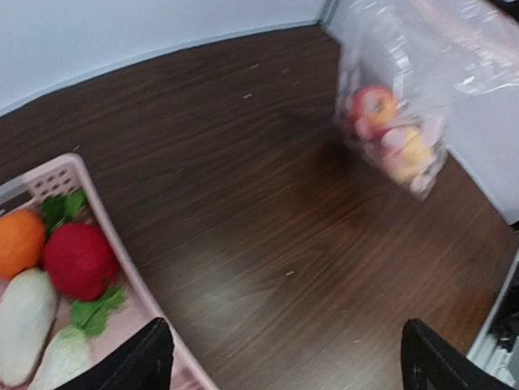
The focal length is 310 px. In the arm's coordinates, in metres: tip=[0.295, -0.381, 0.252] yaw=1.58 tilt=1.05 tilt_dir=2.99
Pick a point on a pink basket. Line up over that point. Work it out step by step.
Pink basket: at (62, 174)
Going straight down, the gripper lands at: (223, 355)
Offset right in the picture ≈ -0.197 m
Offset up in the picture ≈ 0.145 m
Picture right, in the arm's axes = (cos(yaw), sin(yaw)) = (cos(1.58), sin(1.58)) = (-0.009, 1.000)
Picture up, in the arm's axes = (-sin(yaw), cos(yaw)) = (-1.000, -0.009)
Move = offset right · picture right + offset up · picture up = -0.197 · (-0.009, 1.000) + 0.145 · (-1.000, -0.009) = (-0.143, -0.198) m
Target = tip + move = (0.295, -0.381) + (-0.143, -0.198) = (0.152, -0.579) m
Distance to move = √((-0.143)² + (-0.198)²) = 0.244 m
Lined up already (within 0.02 m)? 0.244 ≥ 0.02, so no
